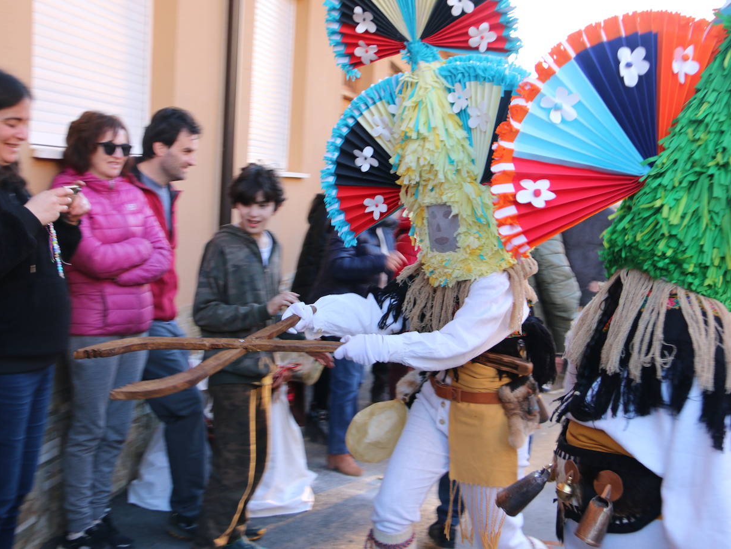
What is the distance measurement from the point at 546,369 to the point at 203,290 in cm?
146

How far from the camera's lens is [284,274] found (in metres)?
6.62

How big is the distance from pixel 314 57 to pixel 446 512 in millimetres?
4850

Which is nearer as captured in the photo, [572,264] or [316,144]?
[572,264]

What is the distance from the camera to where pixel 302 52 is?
6.67 meters

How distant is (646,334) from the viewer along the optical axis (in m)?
1.83

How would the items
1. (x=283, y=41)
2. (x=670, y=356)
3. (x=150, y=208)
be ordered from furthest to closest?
(x=283, y=41) > (x=150, y=208) > (x=670, y=356)

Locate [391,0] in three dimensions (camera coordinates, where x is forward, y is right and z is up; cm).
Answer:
(233, 9, 92)

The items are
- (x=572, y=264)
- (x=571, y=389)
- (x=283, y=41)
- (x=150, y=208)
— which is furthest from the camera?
(x=283, y=41)

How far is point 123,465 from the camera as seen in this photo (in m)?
3.61

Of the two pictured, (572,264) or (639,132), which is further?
(572,264)

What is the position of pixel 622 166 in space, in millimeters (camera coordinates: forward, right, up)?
(1833, 676, 282)

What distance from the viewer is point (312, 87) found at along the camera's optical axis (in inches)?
272

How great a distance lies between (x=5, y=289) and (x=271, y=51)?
4.52 metres

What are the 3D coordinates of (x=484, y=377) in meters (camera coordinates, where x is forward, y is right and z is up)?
(2.53, 0.43, -0.38)

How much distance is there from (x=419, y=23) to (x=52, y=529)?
2.60 metres

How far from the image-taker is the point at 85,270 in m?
2.76

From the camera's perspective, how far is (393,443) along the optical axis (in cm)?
272

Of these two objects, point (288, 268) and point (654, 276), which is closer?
point (654, 276)

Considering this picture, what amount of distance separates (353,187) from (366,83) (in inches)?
276

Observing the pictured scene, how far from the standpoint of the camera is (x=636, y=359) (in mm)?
1817

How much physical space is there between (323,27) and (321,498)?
4.77 metres

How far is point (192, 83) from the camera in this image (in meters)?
4.58
